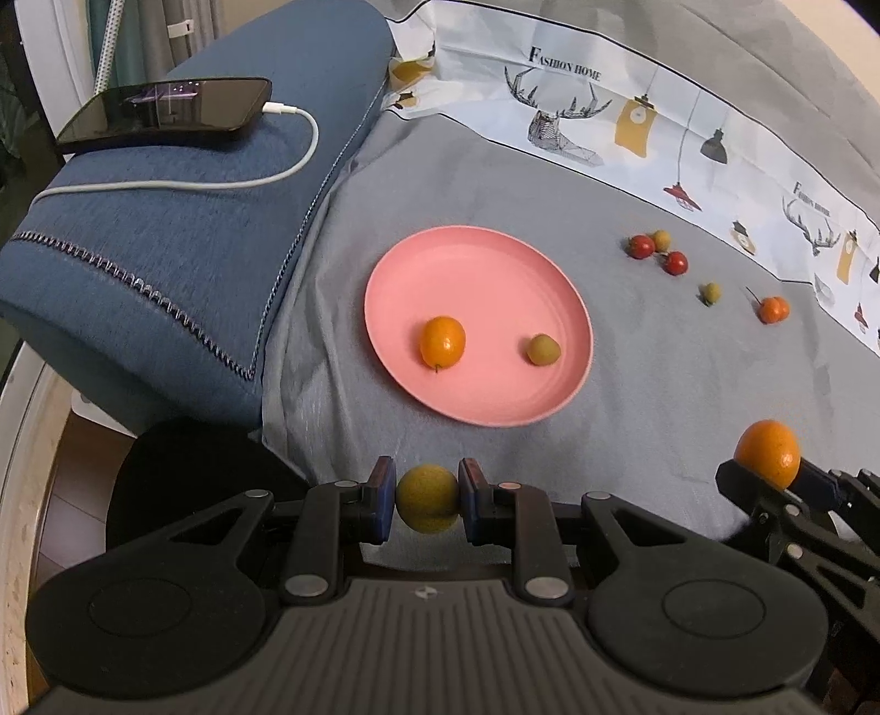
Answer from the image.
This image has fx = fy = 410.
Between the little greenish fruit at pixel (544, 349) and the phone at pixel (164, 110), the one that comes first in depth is the phone.
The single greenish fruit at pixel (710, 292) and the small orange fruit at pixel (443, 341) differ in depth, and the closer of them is the small orange fruit.
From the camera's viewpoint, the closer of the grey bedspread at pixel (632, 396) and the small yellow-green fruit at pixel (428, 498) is the small yellow-green fruit.
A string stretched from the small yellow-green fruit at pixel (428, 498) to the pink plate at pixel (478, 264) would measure 29.0 cm.
